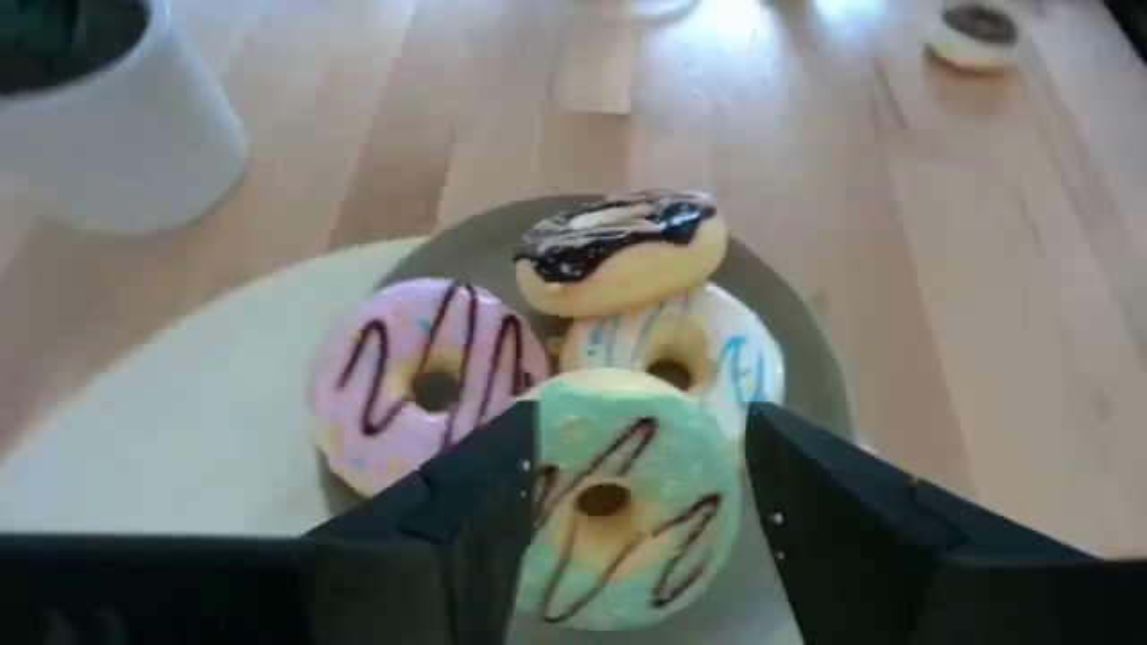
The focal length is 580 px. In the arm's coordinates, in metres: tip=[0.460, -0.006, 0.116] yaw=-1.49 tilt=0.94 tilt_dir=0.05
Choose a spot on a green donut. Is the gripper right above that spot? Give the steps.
Green donut: at (638, 482)
Spot straight below the gripper: (603, 530)
Error right in the picture: about 0.009 m
Error up in the picture: about 0.009 m
Picture right, in the arm's axes = (cos(yaw), sin(yaw)) = (cos(-1.49), sin(-1.49)) = (0.081, -0.997)
Picture up, in the arm's axes = (-sin(yaw), cos(yaw)) = (0.997, 0.081)
Move = error right * picture right + error up * picture up = 0.009 * (0.081, -0.997) + 0.009 * (0.997, 0.081) = (0.010, -0.008) m
New position = tip + move = (0.460, -0.006) + (0.010, -0.008) = (0.470, -0.014) m
Length of the move = sqrt(0.010^2 + (-0.008)^2) = 0.013 m
Lined up (within 0.02 m)? 0.013 < 0.02, so yes
